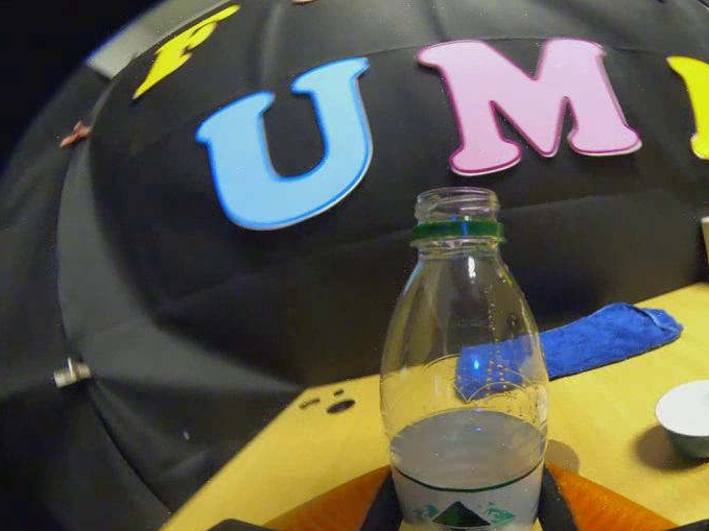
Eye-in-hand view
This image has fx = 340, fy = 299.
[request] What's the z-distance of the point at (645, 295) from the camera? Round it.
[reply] 45 centimeters.
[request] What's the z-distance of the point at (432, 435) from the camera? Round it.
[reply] 9 centimeters.
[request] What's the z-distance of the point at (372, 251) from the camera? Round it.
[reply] 54 centimeters.
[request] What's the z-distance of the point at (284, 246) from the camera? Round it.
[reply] 57 centimeters.
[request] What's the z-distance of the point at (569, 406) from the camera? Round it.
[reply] 28 centimeters.
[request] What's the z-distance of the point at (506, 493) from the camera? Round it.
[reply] 8 centimeters.
